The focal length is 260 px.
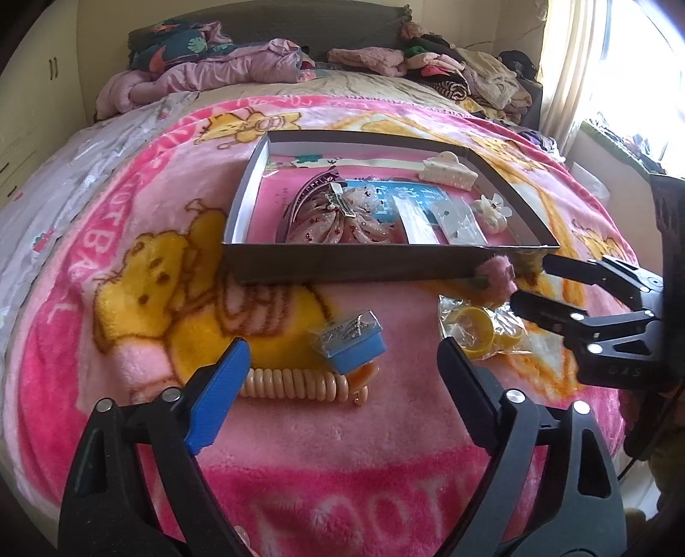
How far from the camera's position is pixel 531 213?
0.24 meters

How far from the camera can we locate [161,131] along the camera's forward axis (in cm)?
50.0

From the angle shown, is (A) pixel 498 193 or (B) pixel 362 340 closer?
(B) pixel 362 340

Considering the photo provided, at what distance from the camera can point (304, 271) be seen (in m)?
0.18

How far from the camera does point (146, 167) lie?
0.972ft

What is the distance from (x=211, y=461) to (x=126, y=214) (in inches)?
11.27

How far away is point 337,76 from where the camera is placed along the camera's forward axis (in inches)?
43.29

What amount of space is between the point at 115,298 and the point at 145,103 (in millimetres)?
1331

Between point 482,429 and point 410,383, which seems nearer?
point 482,429

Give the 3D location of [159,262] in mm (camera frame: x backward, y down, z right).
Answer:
(-190, -10, -160)

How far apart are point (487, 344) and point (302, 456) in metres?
0.14

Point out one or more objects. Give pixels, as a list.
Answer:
- coiled peach hair tie (294, 380)
- small blue-based clear box (351, 338)

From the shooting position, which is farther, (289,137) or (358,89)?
(358,89)

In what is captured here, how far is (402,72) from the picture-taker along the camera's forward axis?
1.31 m

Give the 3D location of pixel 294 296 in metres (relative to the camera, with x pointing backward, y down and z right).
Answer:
(-0.184, 0.016, -0.034)

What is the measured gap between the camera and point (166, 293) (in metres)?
0.17

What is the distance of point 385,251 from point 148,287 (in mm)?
186

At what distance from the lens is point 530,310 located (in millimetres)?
128
